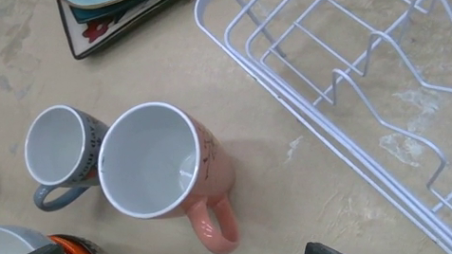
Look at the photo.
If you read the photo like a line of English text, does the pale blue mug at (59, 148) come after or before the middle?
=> Before
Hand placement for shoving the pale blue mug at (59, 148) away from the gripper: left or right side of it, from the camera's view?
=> Right
